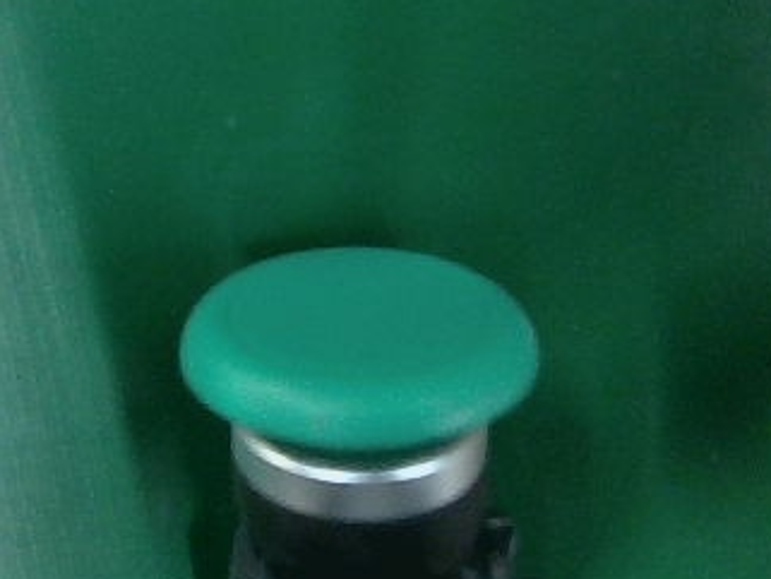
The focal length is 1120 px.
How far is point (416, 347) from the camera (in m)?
0.125
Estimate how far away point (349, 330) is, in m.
0.127
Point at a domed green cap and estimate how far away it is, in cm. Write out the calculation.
Position in the image: (339, 349)
Edge pixels: (181, 351), (536, 351)
Size in pixels = 536 - 181 = 355 px
Real size ≈ 4.0 cm
Distance = focal length × real size / size in pixels = 1120 × 4.0 / 355 = 12.6 cm
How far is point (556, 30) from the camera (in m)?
0.131
